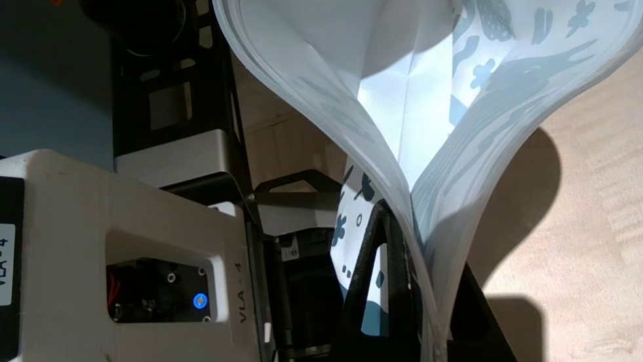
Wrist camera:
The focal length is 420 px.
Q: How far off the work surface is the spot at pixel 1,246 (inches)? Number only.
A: 5.0
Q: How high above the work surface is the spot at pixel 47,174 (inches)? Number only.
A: 4.2
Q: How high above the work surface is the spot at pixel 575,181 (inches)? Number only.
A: 0.0
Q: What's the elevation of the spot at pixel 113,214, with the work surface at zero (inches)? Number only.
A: 2.3
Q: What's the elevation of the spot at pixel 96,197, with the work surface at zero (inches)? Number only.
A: 2.9
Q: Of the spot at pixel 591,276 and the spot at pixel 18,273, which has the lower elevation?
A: spot at pixel 591,276
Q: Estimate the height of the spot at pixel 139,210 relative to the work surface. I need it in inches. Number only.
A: 1.3
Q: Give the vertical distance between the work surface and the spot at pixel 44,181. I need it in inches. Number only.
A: 4.3
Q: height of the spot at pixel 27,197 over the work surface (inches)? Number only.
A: 4.6
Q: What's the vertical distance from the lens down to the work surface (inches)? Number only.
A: 10.9
